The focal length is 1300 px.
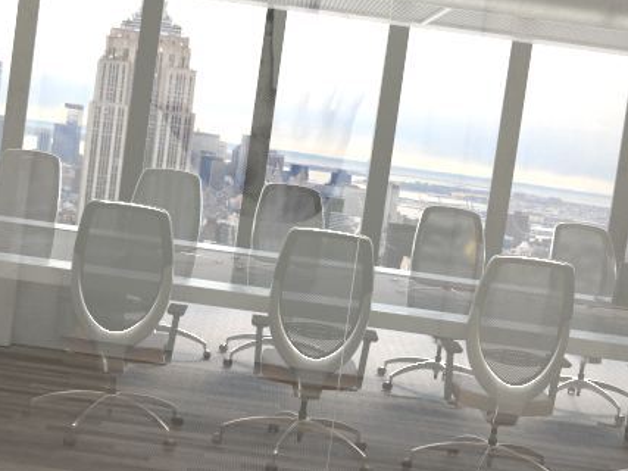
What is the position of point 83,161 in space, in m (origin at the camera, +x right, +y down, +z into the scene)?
(-0.65, -0.21, 3.64)

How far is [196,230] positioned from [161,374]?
0.42m

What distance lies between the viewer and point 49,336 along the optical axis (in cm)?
369

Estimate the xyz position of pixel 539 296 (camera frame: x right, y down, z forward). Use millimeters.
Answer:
(633, 171, 3704)

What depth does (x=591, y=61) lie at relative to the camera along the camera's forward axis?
364cm

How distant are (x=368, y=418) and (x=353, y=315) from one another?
30cm

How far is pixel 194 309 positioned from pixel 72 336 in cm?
35

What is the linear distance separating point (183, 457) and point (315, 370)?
45 centimetres

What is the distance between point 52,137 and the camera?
3.63 meters

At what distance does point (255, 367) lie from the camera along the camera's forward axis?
3.71 metres

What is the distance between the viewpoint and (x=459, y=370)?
12.2ft

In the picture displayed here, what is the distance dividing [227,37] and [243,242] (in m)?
0.57

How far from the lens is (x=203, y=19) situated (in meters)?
3.61

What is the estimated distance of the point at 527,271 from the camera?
370 cm

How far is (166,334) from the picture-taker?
12.1ft

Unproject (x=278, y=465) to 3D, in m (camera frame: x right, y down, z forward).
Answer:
(-0.10, 0.66, 3.74)

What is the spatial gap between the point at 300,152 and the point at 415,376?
712 mm

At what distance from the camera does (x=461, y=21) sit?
3.62 metres
